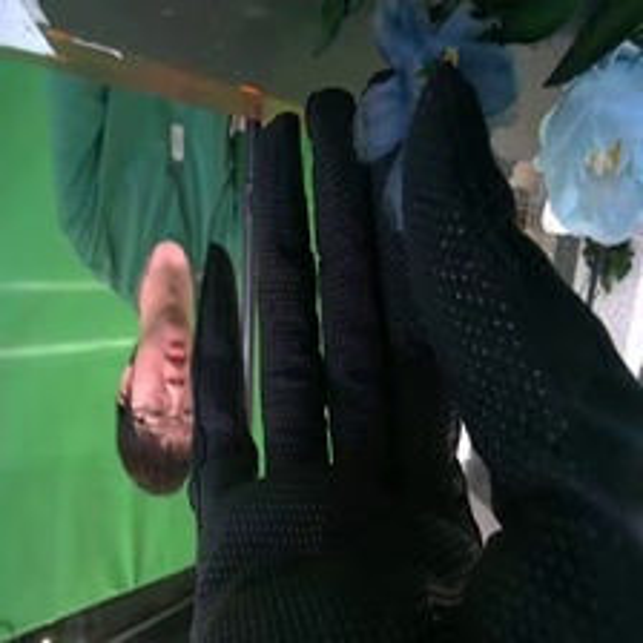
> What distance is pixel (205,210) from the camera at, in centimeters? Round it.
About 80 centimeters.
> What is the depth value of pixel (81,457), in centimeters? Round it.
Maybe 114 centimeters.
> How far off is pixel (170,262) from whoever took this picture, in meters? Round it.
Depth: 0.77 meters.
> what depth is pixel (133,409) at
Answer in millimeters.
751 millimeters or so.
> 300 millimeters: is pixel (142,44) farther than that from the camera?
No
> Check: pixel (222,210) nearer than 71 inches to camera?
Yes
